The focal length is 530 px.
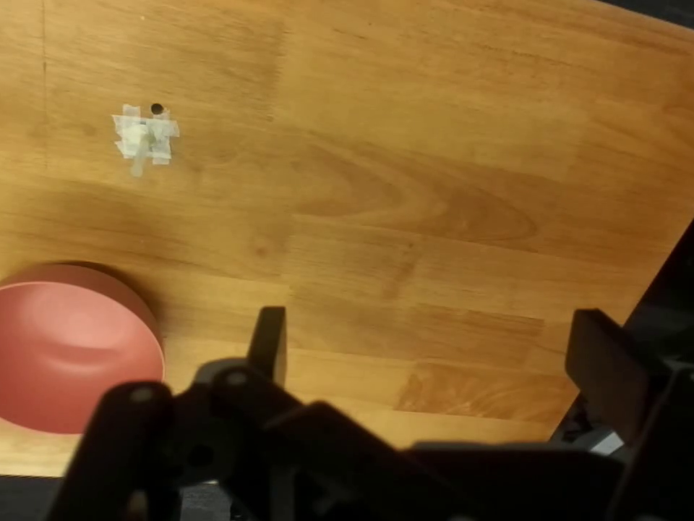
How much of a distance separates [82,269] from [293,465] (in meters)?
0.401

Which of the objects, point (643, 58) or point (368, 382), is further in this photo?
point (368, 382)

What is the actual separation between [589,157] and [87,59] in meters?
0.422

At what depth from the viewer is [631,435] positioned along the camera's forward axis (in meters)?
0.131

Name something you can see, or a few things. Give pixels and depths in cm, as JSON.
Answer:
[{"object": "bowl", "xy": [56, 346], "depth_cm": 49.7}, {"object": "taped stick", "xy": [143, 137], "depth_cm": 41.3}]

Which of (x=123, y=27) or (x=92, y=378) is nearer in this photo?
(x=123, y=27)

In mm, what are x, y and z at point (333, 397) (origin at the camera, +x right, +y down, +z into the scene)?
(-16, 154, 595)

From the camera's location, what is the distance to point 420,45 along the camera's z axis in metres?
0.411

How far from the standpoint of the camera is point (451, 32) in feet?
1.341

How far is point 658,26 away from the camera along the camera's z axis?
432 mm

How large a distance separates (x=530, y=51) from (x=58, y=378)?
51.0 centimetres

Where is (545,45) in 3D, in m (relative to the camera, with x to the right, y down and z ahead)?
(0.156, -0.169, 0.425)

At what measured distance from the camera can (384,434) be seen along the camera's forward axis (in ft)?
2.107

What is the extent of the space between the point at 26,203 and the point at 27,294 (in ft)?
0.282

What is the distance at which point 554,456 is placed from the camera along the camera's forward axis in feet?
0.312

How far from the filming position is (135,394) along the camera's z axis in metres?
0.104

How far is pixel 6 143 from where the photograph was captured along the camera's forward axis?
1.311ft

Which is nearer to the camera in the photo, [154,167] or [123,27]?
[123,27]
